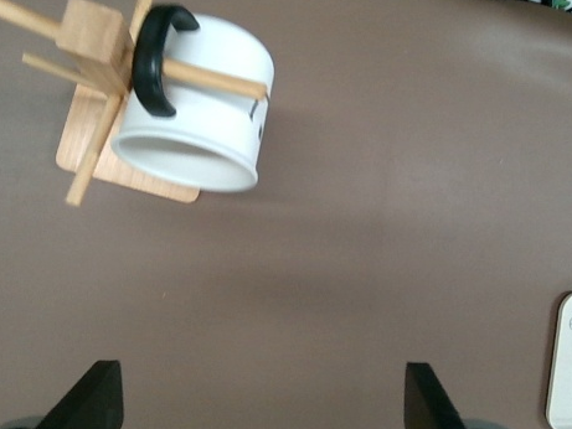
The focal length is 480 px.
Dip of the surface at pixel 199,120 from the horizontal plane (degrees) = 6
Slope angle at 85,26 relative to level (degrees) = 5
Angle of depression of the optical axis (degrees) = 75
